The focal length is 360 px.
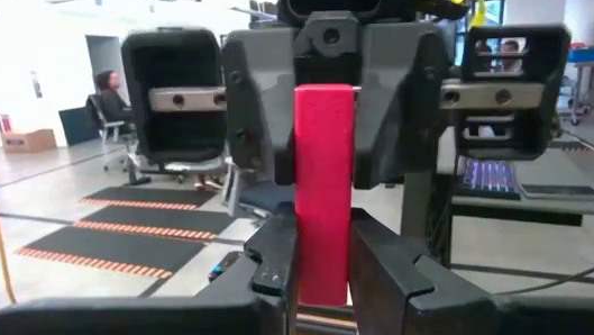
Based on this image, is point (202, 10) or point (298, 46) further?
point (202, 10)

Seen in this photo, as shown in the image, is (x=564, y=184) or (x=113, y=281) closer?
(x=564, y=184)

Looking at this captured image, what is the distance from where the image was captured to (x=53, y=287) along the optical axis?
2.366 metres

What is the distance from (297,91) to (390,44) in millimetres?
66

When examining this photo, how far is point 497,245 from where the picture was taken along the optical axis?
2.465m

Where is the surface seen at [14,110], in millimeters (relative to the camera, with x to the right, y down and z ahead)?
(-4496, -901, 5650)

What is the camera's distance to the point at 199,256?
103.76 inches

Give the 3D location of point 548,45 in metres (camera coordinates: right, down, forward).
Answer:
(0.102, -0.049, 0.147)

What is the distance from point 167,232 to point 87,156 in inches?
129.02

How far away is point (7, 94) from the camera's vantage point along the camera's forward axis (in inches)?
219.04

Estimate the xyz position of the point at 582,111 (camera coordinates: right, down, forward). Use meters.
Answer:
(4.139, -0.808, 5.263)

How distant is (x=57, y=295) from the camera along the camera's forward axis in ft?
7.477

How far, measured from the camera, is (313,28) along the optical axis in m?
0.162

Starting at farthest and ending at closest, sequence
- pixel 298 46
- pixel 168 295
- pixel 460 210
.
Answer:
pixel 168 295
pixel 460 210
pixel 298 46

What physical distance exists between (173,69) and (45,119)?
6970 millimetres

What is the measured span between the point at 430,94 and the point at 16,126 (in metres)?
7.223

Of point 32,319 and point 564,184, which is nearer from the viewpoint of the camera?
point 32,319

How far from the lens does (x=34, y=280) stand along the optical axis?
2.453m

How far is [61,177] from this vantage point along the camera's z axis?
4.746 m

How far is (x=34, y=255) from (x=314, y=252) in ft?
11.278

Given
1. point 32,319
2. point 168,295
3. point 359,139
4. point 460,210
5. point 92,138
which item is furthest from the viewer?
point 92,138

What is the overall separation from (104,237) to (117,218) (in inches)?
15.27

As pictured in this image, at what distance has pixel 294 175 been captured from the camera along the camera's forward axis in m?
0.096
